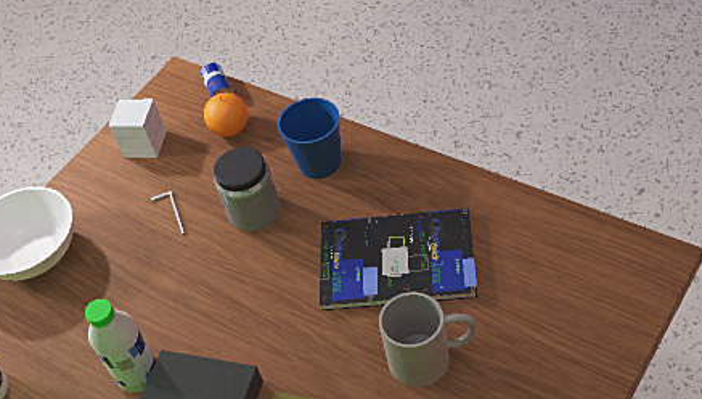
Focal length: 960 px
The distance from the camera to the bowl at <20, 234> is 1.3 metres.
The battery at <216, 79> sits 1.4 metres from the camera.
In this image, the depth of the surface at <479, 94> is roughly 2.5 metres.
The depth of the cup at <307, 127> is 1.3 metres.
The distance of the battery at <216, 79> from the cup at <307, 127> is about 0.2 metres.
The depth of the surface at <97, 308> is 1.1 metres.
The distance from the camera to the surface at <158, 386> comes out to 1.1 metres.
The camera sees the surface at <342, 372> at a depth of 1.1 metres.
